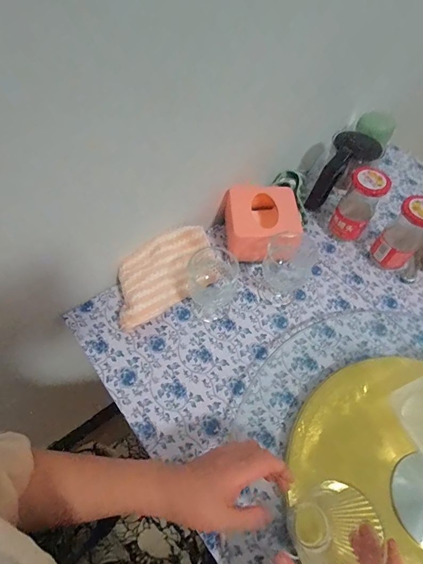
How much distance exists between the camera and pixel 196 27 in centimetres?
34.3

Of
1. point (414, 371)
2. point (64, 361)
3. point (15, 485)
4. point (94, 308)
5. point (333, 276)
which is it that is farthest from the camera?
point (64, 361)

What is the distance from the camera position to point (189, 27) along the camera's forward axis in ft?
1.087

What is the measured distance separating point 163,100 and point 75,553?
0.480m

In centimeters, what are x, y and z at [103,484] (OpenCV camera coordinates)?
(-9.7, 18.2, 29.8)

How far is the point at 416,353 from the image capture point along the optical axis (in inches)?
19.29

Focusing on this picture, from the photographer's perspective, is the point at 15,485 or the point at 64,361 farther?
the point at 64,361

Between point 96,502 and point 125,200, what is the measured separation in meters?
0.352

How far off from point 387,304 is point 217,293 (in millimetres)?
273

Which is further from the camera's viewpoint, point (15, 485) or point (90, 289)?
point (90, 289)

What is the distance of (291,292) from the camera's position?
0.535 meters

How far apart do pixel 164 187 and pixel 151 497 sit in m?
0.394

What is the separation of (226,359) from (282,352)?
0.081m

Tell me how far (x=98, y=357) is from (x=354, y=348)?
14.58 inches

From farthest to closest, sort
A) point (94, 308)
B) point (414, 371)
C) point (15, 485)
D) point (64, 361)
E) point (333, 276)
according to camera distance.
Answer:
point (64, 361)
point (333, 276)
point (94, 308)
point (414, 371)
point (15, 485)

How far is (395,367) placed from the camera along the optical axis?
1.476 ft

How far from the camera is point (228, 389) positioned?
45.1 cm

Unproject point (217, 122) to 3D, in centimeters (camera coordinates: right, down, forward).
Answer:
(0.8, -23.5, 49.0)

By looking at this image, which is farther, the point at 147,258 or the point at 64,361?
the point at 64,361

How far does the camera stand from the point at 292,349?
48.3cm

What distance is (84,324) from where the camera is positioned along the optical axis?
495 millimetres

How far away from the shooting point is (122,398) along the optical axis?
1.448ft

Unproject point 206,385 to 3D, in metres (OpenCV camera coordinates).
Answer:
(-0.006, 0.142, 0.453)
